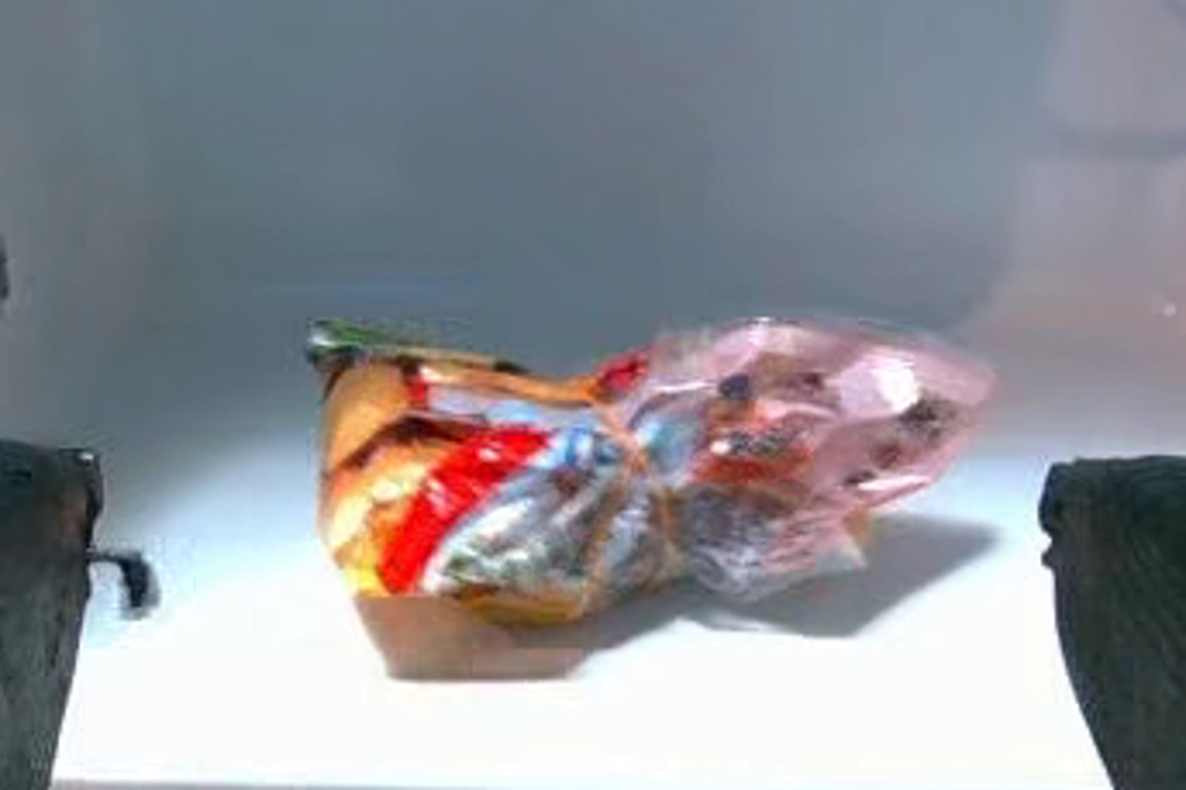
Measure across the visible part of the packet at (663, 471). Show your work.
Actual size ≈ 14.1 cm
Endpoints: (317, 478), (941, 467)
Size in pixels = √((941 - 317)² + (478 - 467)²) = 624 px
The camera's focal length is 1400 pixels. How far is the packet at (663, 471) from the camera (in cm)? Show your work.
Distance from the camera = focal length · actual size / size in pixels = 1400 · 14.1 / 624 = 31.6 cm
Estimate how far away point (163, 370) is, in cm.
36.4
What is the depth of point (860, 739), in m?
0.262
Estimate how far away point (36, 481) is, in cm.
8.8
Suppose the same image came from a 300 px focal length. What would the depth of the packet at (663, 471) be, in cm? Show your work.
Distance from the camera = focal length · actual size / size in pixels = 300 · 14.1 / 624 = 6.8 cm
